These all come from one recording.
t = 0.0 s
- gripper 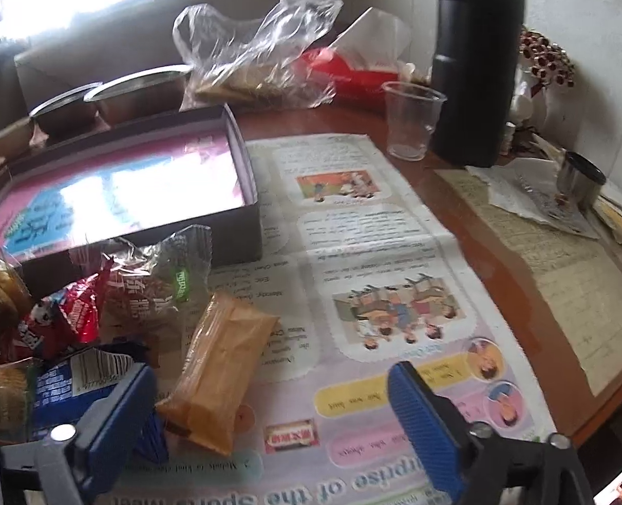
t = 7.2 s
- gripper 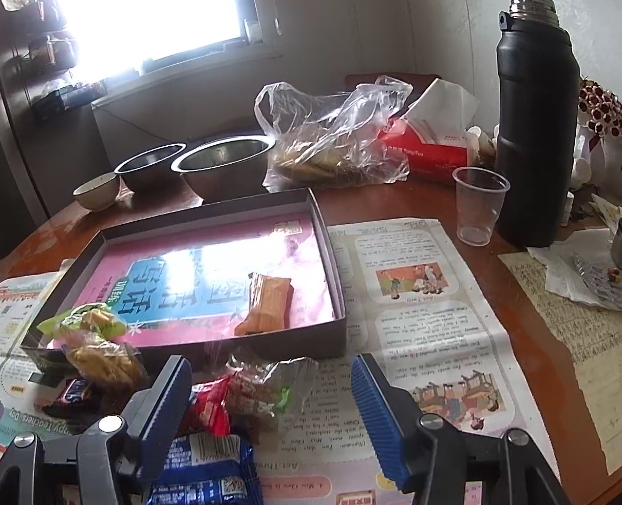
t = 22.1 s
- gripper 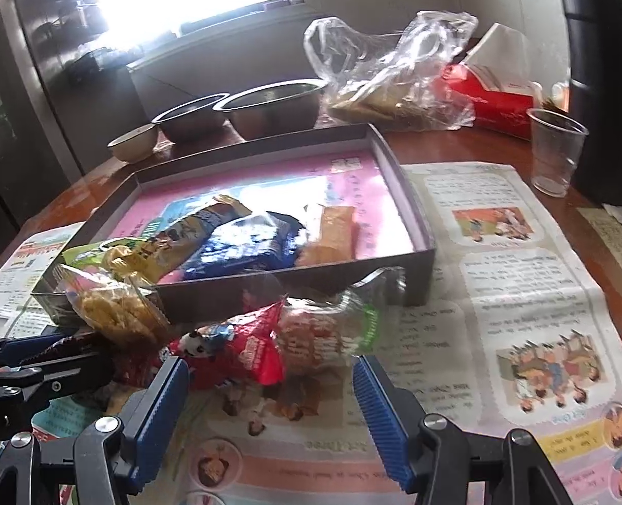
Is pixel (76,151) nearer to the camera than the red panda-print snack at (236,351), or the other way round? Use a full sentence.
Comparing the red panda-print snack at (236,351) and pixel (76,151), the smaller distance from the camera belongs to the red panda-print snack at (236,351).

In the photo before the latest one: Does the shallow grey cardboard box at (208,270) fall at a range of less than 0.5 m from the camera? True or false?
true

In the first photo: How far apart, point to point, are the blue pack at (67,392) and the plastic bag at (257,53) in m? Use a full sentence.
Measured point to point, the blue pack at (67,392) and the plastic bag at (257,53) are 0.375 m apart.

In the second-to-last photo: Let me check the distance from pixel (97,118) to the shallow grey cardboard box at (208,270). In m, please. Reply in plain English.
Straight-line distance, pixel (97,118) to the shallow grey cardboard box at (208,270): 1.392 m.

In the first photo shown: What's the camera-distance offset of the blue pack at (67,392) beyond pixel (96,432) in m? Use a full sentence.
Taking pixel (96,432) as the reference, the blue pack at (67,392) is farther away by 0.040 m.

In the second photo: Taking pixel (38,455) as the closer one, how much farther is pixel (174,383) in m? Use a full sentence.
Pixel (174,383) is farther from the camera than pixel (38,455) by 0.048 m.

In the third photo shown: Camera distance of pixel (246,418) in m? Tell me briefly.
The distance between the lens and pixel (246,418) is 0.137 m.

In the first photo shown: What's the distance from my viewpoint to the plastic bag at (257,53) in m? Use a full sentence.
The z-distance from the camera to the plastic bag at (257,53) is 0.319 m.

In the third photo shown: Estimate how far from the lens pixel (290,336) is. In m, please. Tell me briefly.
Measured from the camera, pixel (290,336) is 0.130 m away.

